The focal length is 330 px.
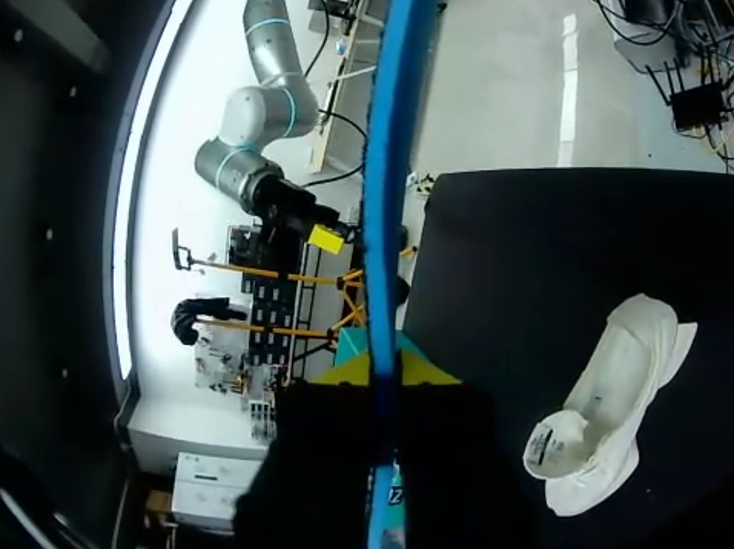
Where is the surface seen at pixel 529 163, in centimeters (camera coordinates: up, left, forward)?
(53.3, -79.9, 138.4)

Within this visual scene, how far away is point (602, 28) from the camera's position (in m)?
0.820

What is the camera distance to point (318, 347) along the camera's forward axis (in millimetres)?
3308

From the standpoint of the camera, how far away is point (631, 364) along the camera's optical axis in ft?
0.697

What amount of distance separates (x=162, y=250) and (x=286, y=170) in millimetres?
1483

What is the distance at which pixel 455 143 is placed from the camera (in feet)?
6.626

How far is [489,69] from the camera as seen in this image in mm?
1662

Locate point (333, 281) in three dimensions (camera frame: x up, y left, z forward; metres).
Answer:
(-0.062, 0.290, 2.847)

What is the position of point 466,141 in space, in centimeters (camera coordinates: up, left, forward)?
(85.6, -64.5, 191.1)

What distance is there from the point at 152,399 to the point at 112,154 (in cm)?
263.3

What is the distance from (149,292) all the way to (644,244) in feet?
11.707

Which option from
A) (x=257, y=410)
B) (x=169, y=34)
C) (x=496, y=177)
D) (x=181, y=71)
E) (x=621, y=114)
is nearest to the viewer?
(x=496, y=177)

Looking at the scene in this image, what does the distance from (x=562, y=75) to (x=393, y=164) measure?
1.669 m

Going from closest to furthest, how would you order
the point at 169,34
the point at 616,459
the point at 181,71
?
the point at 616,459 → the point at 169,34 → the point at 181,71

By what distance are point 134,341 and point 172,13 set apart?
3371mm

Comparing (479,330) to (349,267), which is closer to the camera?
(479,330)

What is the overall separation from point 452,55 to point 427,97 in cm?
44.2

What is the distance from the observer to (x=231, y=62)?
2420mm

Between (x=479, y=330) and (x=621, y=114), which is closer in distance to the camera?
(x=479, y=330)

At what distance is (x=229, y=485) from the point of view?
2334 millimetres

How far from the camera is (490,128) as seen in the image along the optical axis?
5.466 ft

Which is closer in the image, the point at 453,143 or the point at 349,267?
the point at 453,143

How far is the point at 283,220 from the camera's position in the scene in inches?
16.24
